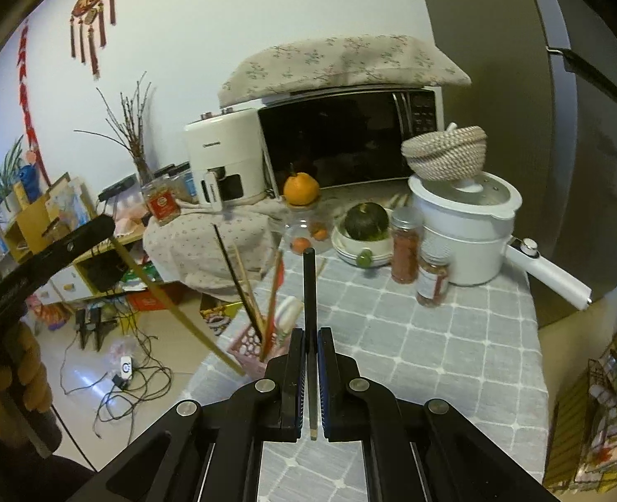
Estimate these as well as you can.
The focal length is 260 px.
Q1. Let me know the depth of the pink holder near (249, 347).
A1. 0.352 metres

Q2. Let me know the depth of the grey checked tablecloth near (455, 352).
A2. 0.339 metres

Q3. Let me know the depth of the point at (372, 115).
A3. 0.543 metres

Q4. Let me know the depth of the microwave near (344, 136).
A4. 0.577 metres

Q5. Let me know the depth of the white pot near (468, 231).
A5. 0.369 metres

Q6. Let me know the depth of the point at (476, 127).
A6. 0.345 metres

